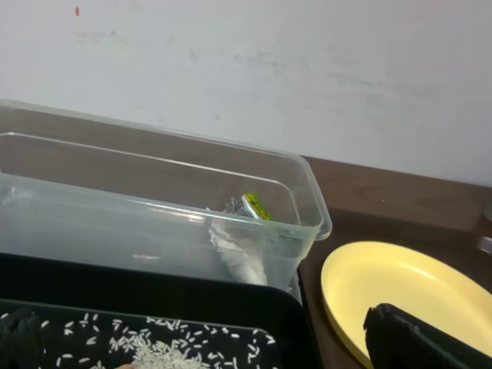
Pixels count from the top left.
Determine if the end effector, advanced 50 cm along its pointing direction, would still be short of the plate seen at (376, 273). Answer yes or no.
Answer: No.
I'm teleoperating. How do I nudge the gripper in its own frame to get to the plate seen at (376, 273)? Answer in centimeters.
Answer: 18.5 to the right, 16.4 down, 23.2 forward
